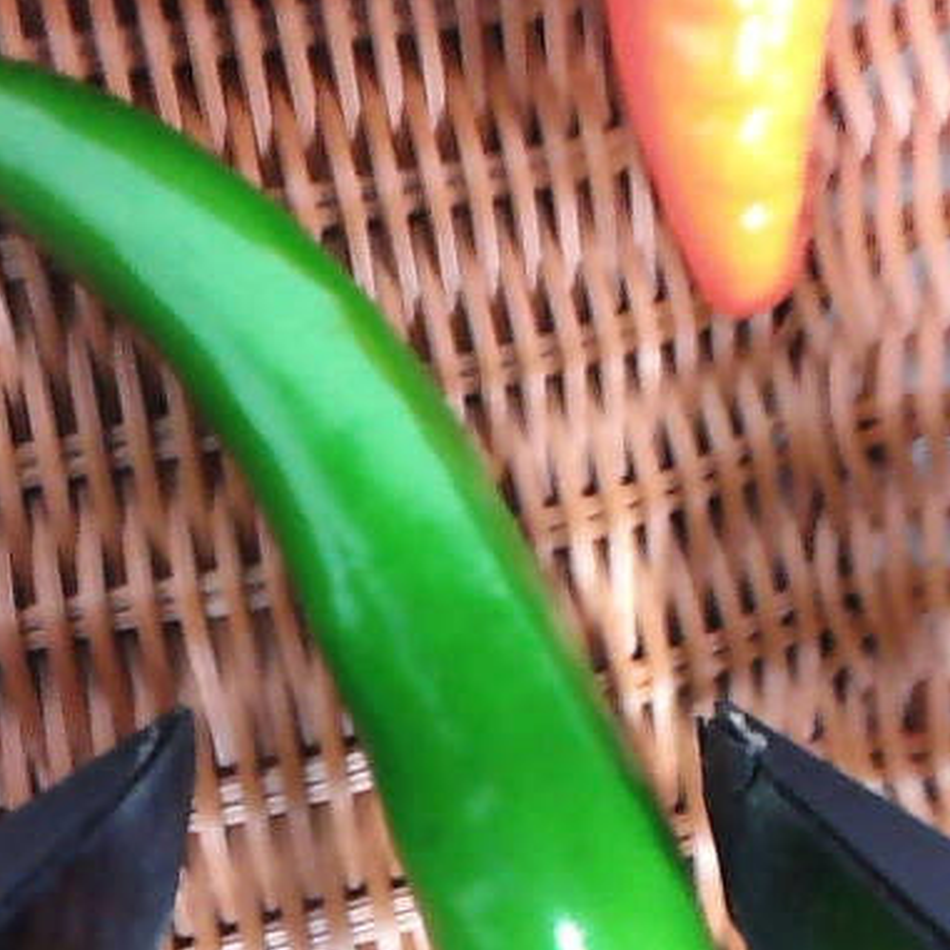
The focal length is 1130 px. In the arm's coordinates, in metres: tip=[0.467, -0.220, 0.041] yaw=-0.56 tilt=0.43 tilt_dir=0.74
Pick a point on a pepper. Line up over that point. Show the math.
Pepper: pixel (387, 564)
Going straight down, the gripper lands at: (451, 744)
Error right in the picture: about -0.009 m
Error up in the picture: about 0.022 m
Picture right, in the arm's axes = (cos(yaw), sin(yaw)) = (cos(-0.56), sin(-0.56)) = (0.847, -0.531)
Picture up, in the arm's axes = (-sin(yaw), cos(yaw)) = (0.531, 0.847)
Move = error right * picture right + error up * picture up = -0.009 * (0.847, -0.531) + 0.022 * (0.531, 0.847) = (0.004, 0.023) m
New position = tip + move = (0.467, -0.220) + (0.004, 0.023) = (0.471, -0.197) m
Length of the move = sqrt(0.004^2 + 0.023^2) = 0.023 m
Already lined up (within 0.02 m)? 0.023 >= 0.02, so no
